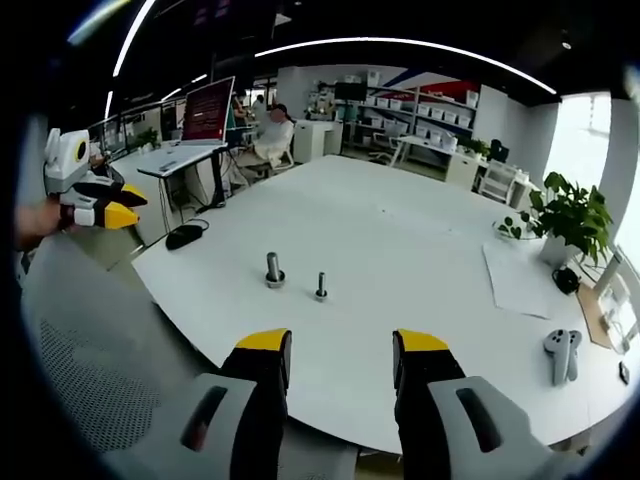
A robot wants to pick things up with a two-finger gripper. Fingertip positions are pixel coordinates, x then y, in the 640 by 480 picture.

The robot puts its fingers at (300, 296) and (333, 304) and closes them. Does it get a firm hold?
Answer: No

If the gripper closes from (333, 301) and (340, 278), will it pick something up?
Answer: No

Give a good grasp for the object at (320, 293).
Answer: [[310, 292], [332, 282]]

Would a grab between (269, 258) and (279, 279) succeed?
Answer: Yes

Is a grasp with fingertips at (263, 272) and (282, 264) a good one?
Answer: Yes

